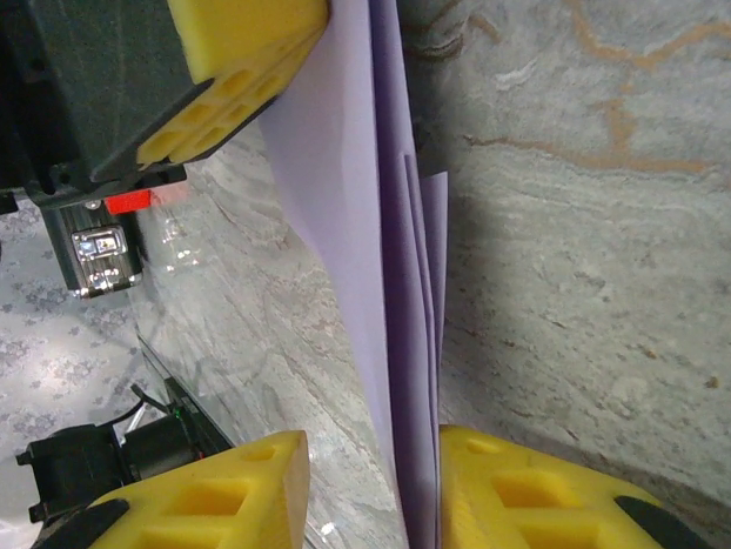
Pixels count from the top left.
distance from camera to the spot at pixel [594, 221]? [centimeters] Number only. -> 7.7
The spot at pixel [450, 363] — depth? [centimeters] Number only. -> 11.8
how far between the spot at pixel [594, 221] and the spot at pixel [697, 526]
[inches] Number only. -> 2.2
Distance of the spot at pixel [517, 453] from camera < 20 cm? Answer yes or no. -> Yes
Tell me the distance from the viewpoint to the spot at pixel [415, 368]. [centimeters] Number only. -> 9.9
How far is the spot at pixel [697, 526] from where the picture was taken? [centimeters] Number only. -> 7.7
